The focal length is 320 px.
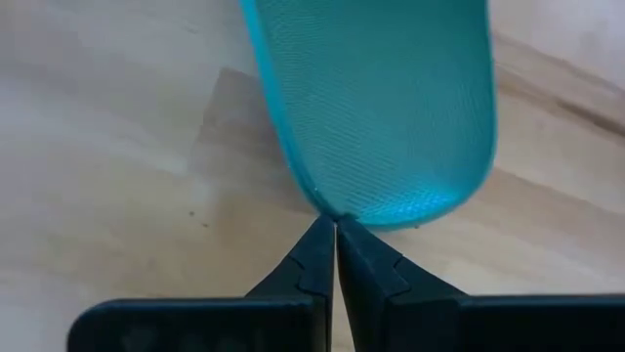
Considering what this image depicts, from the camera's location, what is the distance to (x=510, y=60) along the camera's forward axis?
0.431 feet

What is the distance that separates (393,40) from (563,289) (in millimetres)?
129

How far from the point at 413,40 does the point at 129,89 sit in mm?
99

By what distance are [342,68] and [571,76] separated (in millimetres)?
106

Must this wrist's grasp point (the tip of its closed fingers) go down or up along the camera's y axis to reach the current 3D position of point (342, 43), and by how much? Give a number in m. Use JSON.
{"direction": "up", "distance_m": 0.065}

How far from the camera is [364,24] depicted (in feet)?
0.370

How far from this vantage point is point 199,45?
0.343ft

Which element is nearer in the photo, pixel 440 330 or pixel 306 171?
pixel 440 330

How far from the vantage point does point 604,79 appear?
0.141 meters

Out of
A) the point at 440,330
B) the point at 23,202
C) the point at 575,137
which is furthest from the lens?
the point at 575,137

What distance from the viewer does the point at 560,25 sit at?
0.137 metres

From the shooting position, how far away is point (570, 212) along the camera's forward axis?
0.134 meters

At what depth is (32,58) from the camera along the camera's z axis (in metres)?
0.095

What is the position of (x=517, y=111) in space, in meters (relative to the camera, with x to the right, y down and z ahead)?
(0.087, -0.027, 0.131)

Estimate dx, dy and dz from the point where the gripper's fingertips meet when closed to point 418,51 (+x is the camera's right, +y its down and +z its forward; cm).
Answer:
(2.9, -6.5, 0.8)

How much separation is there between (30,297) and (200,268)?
4.8 cm

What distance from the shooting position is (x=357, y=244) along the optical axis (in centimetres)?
8.2

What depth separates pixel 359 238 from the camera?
0.282 ft

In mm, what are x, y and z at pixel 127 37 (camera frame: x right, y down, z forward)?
(-58, -44, 100)

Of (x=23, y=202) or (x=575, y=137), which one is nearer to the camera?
(x=23, y=202)

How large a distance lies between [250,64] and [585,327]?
10.6 cm

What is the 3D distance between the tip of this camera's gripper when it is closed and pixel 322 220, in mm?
13

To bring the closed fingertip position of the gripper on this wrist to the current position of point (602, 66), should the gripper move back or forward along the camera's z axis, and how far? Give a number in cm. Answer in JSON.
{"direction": "forward", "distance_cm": 3.1}

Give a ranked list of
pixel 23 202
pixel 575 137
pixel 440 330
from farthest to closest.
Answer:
pixel 575 137 > pixel 23 202 > pixel 440 330

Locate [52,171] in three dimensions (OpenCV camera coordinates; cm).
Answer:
(-7.8, -0.1, 9.5)

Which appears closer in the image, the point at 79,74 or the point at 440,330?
the point at 440,330

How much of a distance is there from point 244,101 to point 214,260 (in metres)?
0.054
